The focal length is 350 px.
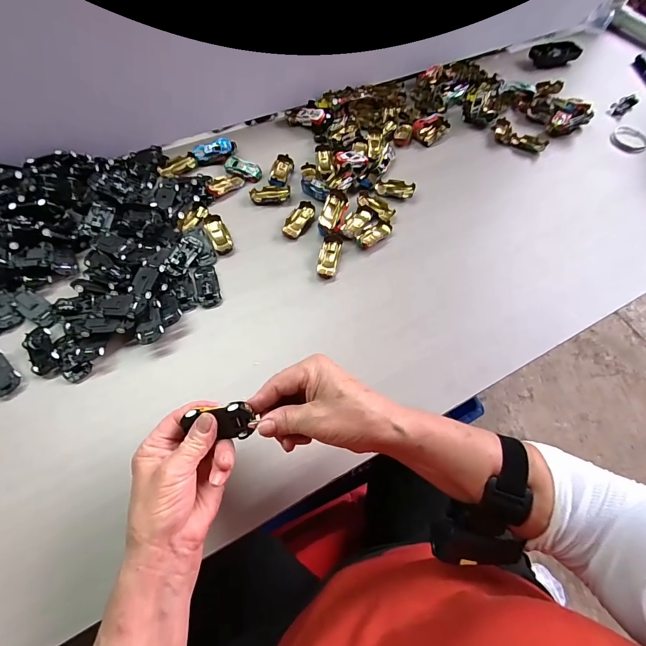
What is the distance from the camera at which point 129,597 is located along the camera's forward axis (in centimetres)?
24.2

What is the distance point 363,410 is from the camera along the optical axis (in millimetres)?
267

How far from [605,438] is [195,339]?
1.272 m

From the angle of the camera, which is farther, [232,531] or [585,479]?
[232,531]

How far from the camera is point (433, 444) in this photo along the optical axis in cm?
27.2

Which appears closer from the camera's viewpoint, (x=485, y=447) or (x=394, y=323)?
(x=485, y=447)

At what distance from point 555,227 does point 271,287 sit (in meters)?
0.448

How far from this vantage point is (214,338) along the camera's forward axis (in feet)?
1.463

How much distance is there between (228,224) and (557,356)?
1.187m

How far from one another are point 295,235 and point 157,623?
44.1cm

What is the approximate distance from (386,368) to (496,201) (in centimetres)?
37.1

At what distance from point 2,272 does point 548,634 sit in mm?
630

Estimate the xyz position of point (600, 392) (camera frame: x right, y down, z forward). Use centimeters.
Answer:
(92.7, 23.3, 117.1)

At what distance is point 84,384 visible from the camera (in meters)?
0.404

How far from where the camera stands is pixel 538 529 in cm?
26.9

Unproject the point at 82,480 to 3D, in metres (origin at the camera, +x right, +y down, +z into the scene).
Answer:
(-0.246, 0.162, 0.359)

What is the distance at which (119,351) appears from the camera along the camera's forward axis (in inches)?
17.01

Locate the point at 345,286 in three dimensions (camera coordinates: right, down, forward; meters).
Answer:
(0.031, -0.050, 0.481)

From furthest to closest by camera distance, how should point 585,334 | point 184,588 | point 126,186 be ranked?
point 585,334 → point 126,186 → point 184,588

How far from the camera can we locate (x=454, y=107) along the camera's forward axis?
66.9 centimetres

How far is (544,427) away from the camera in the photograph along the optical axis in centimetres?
110.6

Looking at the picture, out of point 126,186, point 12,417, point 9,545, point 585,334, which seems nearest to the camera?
point 9,545

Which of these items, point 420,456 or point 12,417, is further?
point 12,417
